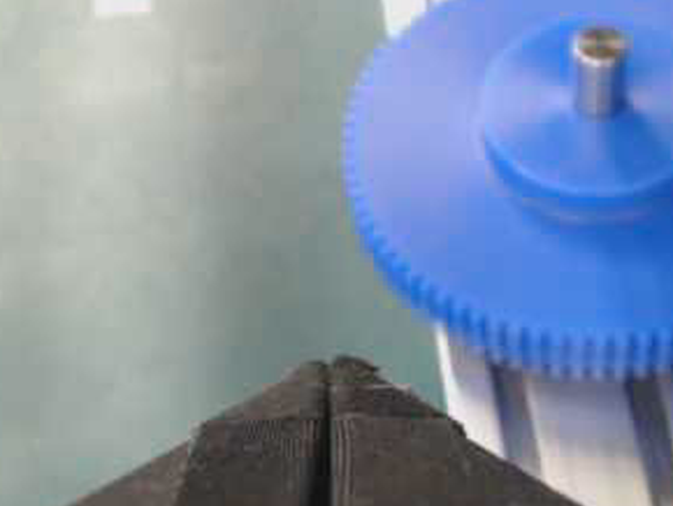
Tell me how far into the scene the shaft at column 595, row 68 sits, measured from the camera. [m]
0.335
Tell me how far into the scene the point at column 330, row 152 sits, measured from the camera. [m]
0.434
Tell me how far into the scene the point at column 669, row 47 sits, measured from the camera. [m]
0.356
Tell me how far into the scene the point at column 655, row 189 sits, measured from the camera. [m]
0.332
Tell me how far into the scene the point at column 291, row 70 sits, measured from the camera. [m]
0.455
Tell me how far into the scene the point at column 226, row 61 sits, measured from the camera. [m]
0.462
